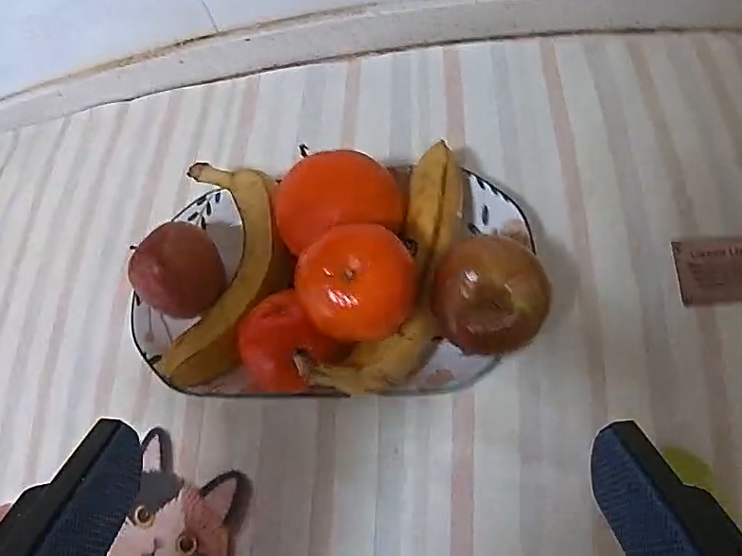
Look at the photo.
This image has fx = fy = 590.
Hey, could you tell me where the banana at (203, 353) sits relative to the gripper camera? Give me x, y, z in cm, with the axes defined as x right, y down, z forward.
Answer:
-10.1, 5.7, 35.6
